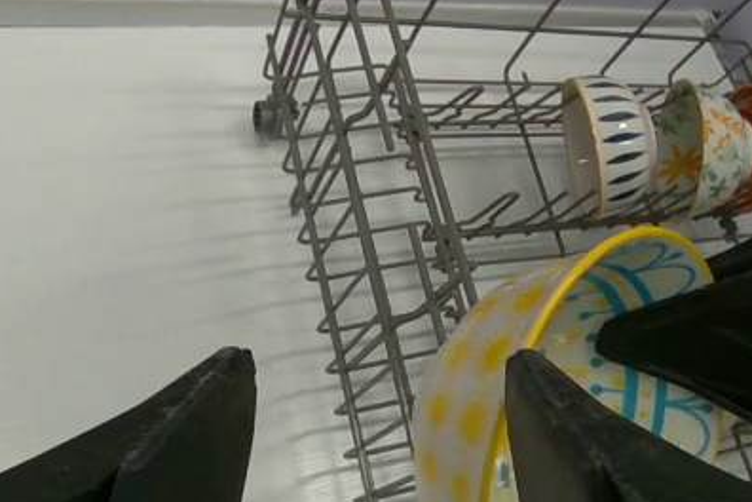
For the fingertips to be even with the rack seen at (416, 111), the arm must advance 206 millimeters.
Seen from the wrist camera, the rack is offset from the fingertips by 9 millimeters to the right.
